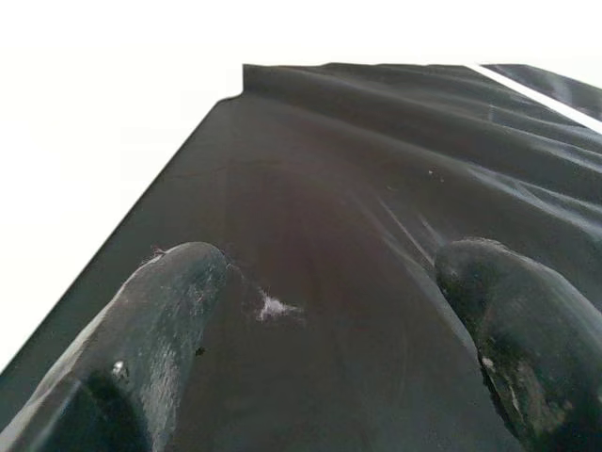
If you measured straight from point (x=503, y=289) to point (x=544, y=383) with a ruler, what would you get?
Approx. 1.8 cm
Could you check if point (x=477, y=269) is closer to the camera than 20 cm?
Yes
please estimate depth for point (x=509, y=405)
Approx. 7.1 cm
